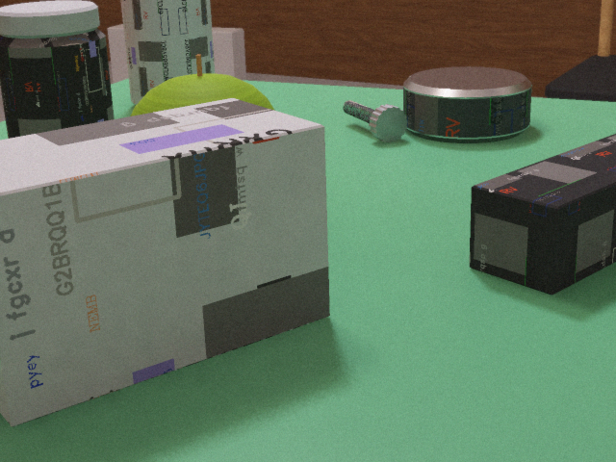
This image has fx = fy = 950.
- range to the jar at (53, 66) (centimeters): 56.9
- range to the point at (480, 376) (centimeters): 32.9
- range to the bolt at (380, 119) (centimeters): 61.0
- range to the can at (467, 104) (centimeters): 59.8
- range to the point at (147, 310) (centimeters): 32.6
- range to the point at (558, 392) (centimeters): 31.8
